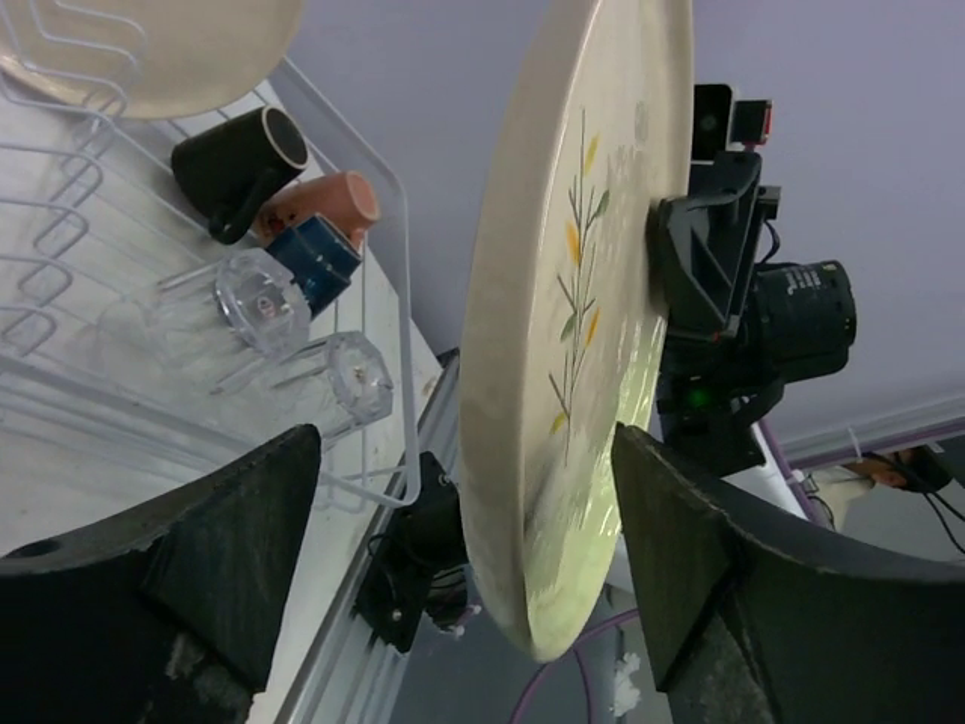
Input: Tell me: right or left, which way does the rack at 98,225 have to move to be centred across the width of the photo?
Output: Right.
Input: Assuming the gripper does not move, does the cream plate at 202,52 need to slide leftward to line up with it? True or false?
Output: False.
Input: Against the rack at 98,225, is the cream plate at 202,52 down or up in the picture?
Output: Up.
